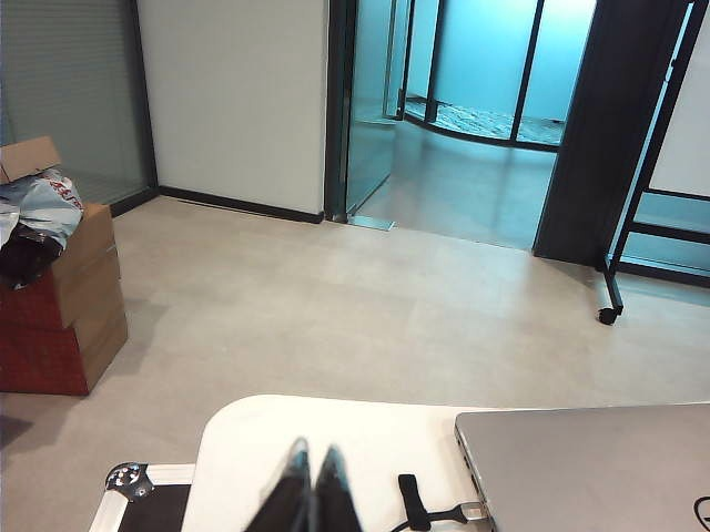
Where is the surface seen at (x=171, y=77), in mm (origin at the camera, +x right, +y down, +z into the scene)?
(-960, -948, 2518)

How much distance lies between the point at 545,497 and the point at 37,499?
117.9 cm

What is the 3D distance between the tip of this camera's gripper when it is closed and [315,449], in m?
0.327

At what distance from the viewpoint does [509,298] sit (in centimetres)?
204.4

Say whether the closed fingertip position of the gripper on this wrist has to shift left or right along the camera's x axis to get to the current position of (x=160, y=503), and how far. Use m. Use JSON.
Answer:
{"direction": "left", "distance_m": 0.219}

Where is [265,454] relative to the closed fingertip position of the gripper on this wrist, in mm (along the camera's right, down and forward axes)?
(-68, 109, 300)

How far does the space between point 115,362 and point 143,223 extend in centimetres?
112.2

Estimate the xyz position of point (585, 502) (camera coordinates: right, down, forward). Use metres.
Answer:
(0.154, 0.164, 0.353)

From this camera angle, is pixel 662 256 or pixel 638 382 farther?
pixel 662 256

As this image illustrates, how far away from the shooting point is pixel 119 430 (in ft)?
4.241

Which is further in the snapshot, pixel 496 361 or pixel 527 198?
pixel 527 198

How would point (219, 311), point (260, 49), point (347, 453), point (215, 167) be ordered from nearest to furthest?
point (347, 453)
point (219, 311)
point (260, 49)
point (215, 167)

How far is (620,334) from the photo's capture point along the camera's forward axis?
186.4 cm

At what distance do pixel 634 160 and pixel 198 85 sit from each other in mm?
2031

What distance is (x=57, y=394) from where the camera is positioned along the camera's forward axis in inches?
54.99

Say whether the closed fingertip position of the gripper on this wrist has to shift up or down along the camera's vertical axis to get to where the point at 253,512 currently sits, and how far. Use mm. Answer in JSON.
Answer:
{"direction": "down", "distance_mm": 132}

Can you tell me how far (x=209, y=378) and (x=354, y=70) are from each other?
5.000 ft

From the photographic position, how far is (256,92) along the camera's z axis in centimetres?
241.5

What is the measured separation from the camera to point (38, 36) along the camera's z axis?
196.6 cm

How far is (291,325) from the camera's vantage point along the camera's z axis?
1.771 m

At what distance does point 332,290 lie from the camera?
2003 millimetres

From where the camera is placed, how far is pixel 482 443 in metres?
0.395

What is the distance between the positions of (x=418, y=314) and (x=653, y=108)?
1242mm

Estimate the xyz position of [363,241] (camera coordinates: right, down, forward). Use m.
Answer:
(-0.006, -0.130, 2.466)

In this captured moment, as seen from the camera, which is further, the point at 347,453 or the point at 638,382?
the point at 638,382

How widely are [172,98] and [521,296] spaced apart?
195.6 cm

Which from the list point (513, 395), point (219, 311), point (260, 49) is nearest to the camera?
point (513, 395)
